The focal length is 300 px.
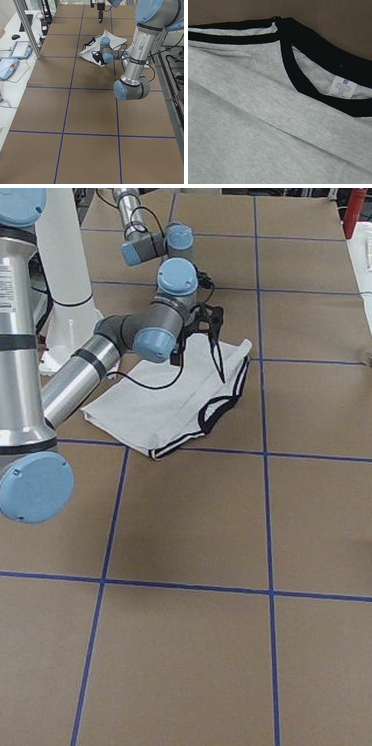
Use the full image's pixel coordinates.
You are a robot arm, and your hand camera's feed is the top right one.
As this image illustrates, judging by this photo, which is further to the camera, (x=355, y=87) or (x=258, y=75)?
(x=258, y=75)

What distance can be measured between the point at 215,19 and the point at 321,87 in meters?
0.171

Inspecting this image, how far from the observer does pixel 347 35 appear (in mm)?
356

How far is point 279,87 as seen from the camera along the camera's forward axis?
1.254 ft

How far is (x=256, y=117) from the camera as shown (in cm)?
39.3

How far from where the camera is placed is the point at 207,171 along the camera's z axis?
1.365 ft

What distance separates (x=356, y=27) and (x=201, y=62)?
0.202m

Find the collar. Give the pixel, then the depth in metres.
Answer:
(354,98), 0.355 metres

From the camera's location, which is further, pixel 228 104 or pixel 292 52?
pixel 228 104

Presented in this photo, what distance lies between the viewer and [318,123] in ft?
1.203

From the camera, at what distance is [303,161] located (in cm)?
37.4

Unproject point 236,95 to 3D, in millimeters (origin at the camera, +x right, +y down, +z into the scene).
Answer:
(-57, 5, 400)

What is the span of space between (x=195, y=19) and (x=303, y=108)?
0.195 m

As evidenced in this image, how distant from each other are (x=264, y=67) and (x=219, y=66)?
0.063 m

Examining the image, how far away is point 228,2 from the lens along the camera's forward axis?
402 mm

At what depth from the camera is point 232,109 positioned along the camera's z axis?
1.325 ft

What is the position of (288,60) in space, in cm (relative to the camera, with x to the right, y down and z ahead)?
(1.0, -3.9, 37.8)
